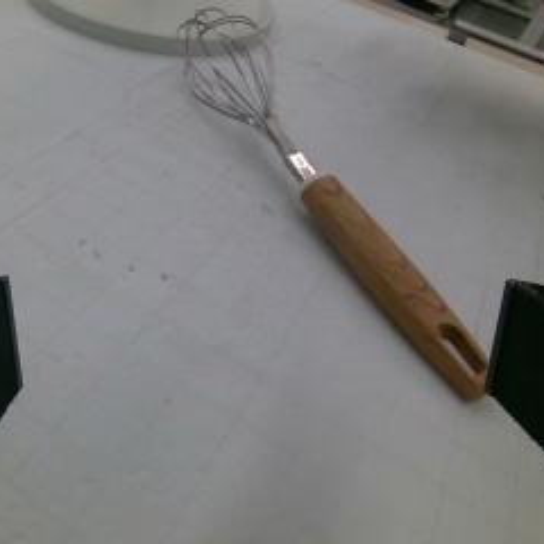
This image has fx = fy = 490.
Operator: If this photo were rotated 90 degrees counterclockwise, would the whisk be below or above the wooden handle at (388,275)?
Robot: Below
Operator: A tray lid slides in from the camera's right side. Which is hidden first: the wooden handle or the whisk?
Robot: The wooden handle
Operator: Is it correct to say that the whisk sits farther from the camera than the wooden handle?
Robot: Yes
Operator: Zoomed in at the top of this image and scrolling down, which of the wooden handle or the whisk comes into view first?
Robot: The whisk
